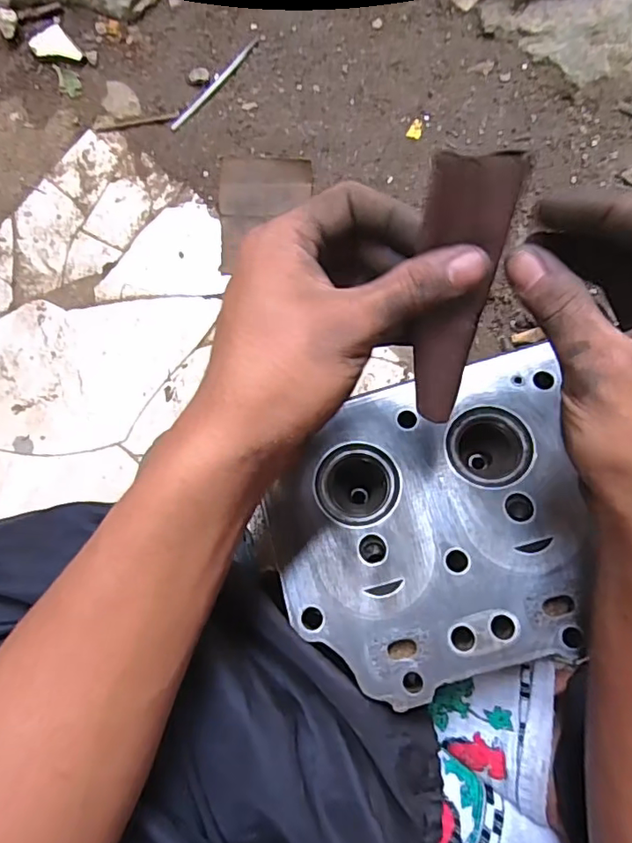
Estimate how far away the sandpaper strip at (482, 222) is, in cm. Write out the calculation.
Edge pixels: (512, 150), (424, 418)
Actual span ~ 12.2 cm
Span in pixels = sqrt((512 - 424)**2 + (418 - 150)**2) = 282 px
Focal length ~ 550 px
Distance = focal length * actual span / span in pixels = 550 * 12.2 / 282 = 23.8 cm
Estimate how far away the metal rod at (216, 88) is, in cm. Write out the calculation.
Edge pixels: (257, 40), (172, 131)
Actual span ~ 10.5 cm
Span in pixels = sqrt((257 - 172)**2 + (131 - 40)**2) = 125 px
Distance = focal length * actual span / span in pixels = 550 * 10.5 / 125 = 46.2 cm
